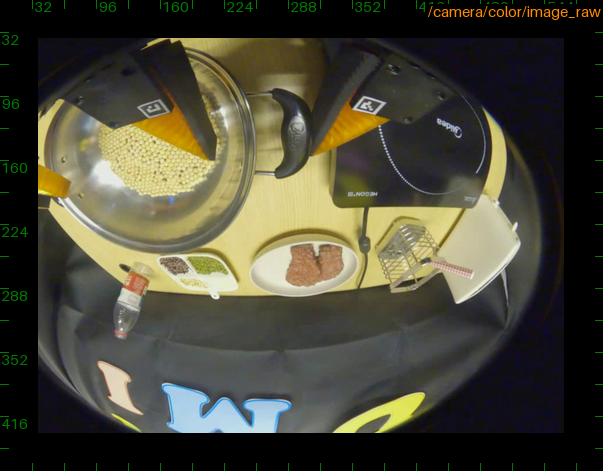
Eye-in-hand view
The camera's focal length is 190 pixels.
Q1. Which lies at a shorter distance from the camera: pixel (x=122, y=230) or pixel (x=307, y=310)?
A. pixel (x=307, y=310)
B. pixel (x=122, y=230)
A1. B

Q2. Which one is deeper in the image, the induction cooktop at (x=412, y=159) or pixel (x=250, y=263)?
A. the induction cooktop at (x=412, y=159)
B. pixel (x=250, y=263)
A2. B

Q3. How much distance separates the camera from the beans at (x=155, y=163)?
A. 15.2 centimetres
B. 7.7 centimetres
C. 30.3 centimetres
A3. A

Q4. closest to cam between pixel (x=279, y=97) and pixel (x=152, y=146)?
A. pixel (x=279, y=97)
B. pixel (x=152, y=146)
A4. A

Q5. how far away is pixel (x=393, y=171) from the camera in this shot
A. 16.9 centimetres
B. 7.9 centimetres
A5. A

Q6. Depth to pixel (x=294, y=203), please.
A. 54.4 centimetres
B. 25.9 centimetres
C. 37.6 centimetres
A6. B

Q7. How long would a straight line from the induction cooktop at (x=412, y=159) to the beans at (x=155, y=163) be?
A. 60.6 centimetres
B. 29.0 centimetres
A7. B

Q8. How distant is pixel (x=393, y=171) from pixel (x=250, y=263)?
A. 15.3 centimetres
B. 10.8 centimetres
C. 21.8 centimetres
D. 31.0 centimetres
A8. D

